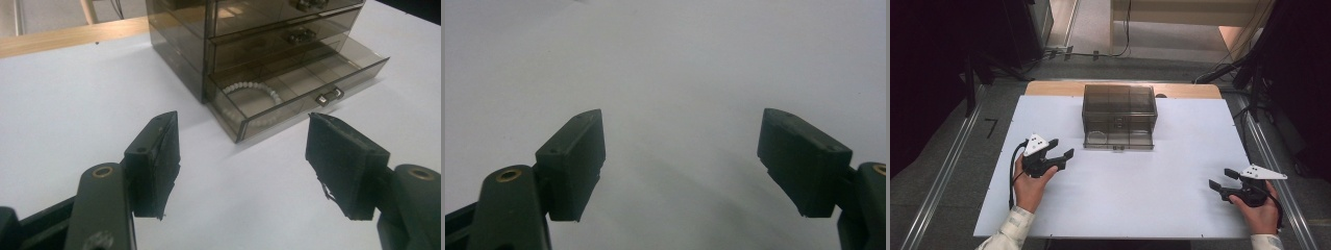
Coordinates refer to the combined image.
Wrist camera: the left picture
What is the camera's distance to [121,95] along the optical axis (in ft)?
0.763

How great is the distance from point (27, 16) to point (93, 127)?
7.832 feet

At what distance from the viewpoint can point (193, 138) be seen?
0.668 ft

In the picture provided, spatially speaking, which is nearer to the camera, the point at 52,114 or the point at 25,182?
the point at 25,182

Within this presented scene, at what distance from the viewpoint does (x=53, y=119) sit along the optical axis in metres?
0.205

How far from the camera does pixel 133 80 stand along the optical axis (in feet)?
0.822

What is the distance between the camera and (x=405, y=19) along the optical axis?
451 millimetres

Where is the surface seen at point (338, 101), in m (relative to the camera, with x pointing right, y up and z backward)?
(0.135, 0.027, -0.257)

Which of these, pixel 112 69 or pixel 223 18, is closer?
pixel 223 18

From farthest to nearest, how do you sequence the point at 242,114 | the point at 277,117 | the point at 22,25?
the point at 22,25 → the point at 277,117 → the point at 242,114

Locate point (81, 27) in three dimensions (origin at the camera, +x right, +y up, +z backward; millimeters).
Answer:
(-226, 158, -363)

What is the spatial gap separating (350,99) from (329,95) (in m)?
0.047

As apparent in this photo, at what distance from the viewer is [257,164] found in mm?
191

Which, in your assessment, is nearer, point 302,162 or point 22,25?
point 302,162

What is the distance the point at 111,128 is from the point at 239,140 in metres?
0.115

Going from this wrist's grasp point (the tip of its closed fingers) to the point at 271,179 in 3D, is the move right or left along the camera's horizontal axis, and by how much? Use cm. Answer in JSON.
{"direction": "right", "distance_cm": 3.2}

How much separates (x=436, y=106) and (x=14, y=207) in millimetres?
426

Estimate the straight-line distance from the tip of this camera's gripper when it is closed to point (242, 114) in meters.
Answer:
0.074

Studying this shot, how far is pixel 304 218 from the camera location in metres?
0.163

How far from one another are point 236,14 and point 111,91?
0.488 feet

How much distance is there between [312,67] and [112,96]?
0.243m

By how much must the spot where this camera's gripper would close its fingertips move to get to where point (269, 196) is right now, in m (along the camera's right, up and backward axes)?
(0.028, -0.053, -0.061)

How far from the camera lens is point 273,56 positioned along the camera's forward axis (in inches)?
9.50

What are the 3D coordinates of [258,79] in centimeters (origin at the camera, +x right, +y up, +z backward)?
(4.4, 5.2, -26.0)

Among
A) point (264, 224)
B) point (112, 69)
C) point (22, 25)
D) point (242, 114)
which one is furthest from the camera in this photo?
point (22, 25)

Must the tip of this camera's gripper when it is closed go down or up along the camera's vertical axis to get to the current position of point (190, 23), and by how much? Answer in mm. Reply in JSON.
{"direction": "up", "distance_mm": 88}

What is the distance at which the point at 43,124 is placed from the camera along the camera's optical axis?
19.9 cm
